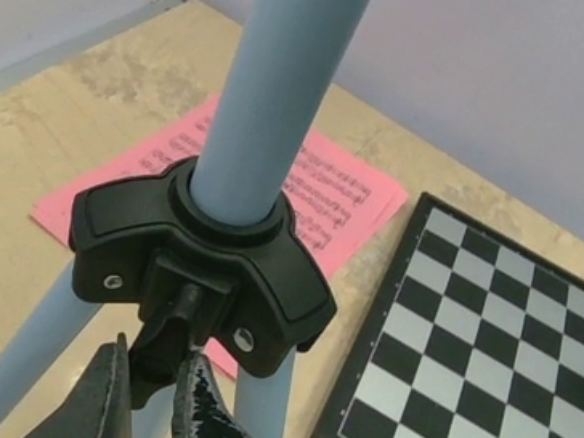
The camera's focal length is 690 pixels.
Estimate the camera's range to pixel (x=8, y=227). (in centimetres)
51.3 centimetres
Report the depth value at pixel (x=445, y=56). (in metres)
0.768 metres
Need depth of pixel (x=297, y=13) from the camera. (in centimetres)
11.9 centimetres
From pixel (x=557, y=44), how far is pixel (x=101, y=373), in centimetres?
69.6 centimetres
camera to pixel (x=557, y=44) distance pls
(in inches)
28.1 inches
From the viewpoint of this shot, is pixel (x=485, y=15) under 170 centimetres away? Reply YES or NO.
YES
